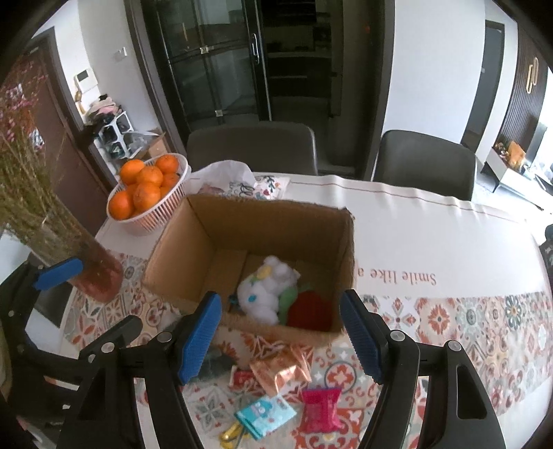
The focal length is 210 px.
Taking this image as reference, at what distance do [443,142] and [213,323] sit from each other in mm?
695

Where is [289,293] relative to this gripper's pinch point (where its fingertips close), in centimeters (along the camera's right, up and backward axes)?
(1.2, -3.8, -14.9)

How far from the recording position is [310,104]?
1.601 m

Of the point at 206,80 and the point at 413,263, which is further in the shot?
the point at 206,80

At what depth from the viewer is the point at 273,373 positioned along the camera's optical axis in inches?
9.41

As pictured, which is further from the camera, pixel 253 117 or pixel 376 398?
pixel 253 117

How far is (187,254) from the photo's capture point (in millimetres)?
311

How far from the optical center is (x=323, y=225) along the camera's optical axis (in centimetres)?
27.3

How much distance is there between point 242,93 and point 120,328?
1.487 metres

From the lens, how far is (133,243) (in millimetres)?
447

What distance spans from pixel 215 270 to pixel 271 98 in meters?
1.319

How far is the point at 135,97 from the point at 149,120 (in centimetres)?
24.0

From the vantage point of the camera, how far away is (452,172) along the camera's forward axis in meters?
0.460

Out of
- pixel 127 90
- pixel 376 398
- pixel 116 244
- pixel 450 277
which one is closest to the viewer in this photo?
pixel 376 398

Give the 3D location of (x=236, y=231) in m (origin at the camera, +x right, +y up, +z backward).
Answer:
(-0.068, 0.011, -0.334)

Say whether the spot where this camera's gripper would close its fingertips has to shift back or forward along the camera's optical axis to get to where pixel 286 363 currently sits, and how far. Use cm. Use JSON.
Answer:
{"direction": "forward", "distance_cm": 12.7}

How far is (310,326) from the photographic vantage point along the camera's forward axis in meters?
0.263

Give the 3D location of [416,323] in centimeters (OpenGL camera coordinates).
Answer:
(23.8, -14.8, -29.3)

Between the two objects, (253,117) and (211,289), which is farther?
(253,117)

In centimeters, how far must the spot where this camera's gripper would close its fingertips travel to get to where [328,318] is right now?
17.8

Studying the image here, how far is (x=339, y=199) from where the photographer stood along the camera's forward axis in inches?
18.44

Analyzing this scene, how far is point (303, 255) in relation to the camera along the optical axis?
0.346 m

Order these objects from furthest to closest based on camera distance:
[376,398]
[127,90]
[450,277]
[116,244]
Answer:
[127,90] → [116,244] → [450,277] → [376,398]

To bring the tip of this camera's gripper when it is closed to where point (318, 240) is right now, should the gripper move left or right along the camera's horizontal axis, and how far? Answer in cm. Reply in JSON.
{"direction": "right", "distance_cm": 5.4}

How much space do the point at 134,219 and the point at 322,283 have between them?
411 millimetres

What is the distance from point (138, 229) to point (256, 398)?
1.457ft

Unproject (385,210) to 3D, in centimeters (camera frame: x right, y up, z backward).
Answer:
(23.9, 6.3, -44.0)
